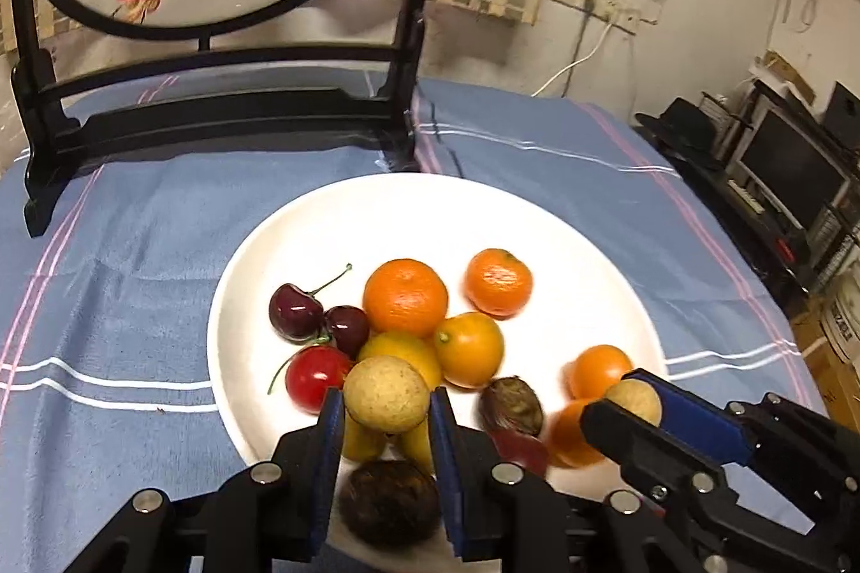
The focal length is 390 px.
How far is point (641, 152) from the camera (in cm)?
47.5
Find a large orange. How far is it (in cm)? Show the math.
Location: (405, 294)
Opposite edges: (364, 289), (447, 304)
Size in the image = √((447 − 364)² + (304 − 289)²) = 84 px
Real size ≈ 4.2 cm
Depth = focal length × real size / size in the image = 390 × 4.2 / 84 = 19.5 cm
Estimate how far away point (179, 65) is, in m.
0.24
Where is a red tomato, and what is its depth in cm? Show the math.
Location: (319, 369)
Opposite edges: (292, 399), (338, 350)
Size in the image = √((338 − 292)² + (399 − 350)²) = 67 px
Real size ≈ 3.0 cm
Depth = focal length × real size / size in the image = 390 × 3.0 / 67 = 17.5 cm
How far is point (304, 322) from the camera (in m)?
0.19
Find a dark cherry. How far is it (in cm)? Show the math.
Location: (348, 326)
Opposite edges: (332, 339), (367, 321)
Size in the image = √((367 − 332)² + (339 − 321)²) = 39 px
Real size ≈ 1.9 cm
Depth = focal length × real size / size in the image = 390 × 1.9 / 39 = 19.0 cm
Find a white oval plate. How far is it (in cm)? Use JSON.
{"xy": [365, 222], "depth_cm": 25.8}
